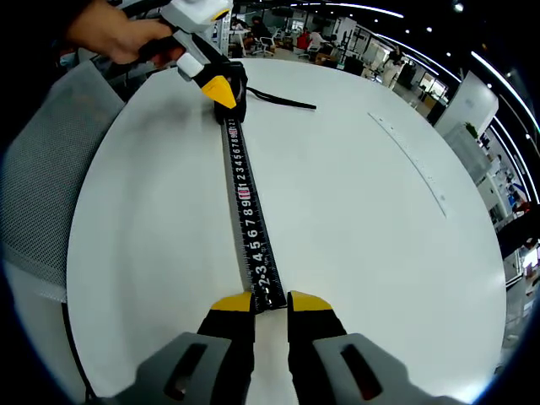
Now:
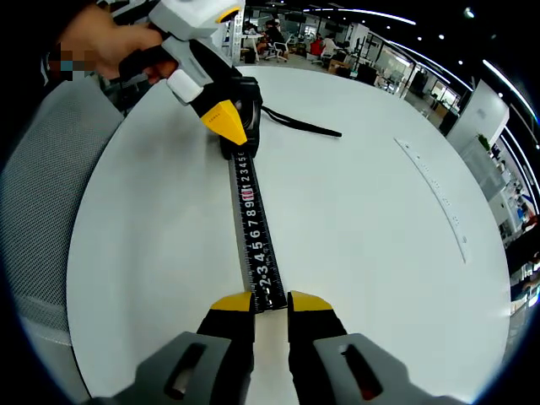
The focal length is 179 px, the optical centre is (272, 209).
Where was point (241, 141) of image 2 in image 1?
[232, 105]
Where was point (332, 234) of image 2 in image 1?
[309, 177]
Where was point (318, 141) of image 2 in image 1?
[297, 113]
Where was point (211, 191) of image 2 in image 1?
[207, 148]
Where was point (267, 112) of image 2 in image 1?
[253, 92]
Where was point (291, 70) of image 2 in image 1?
[278, 62]
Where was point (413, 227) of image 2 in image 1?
[388, 180]
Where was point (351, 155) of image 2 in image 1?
[327, 124]
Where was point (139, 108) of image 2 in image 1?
[139, 95]
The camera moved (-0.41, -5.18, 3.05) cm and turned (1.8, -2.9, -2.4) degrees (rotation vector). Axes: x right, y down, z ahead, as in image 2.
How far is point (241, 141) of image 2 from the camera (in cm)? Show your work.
Match in image 1: (232, 105)
Lens distortion: too large to triangulate
Estimated depth ~ 16.1 cm
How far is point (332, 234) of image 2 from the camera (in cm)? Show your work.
Match in image 1: (309, 177)
Lens distortion: small
With the camera's turn undone = (309, 177) rotated by (-1.8, 2.9, 2.4) degrees = (320, 184)
Disparity in y = 184 - 234 = -50 px
Pixels from centre = 184 - 209 = -25 px
Depth = (focal length * move down - pixels from centre * move ahead) / disparity = (179 * (-5.18) - (-25) * 3.05) / (-50) = (-927.22 - (-76.25)) / (-50) = -850.97 / (-50) = 17.0 cm
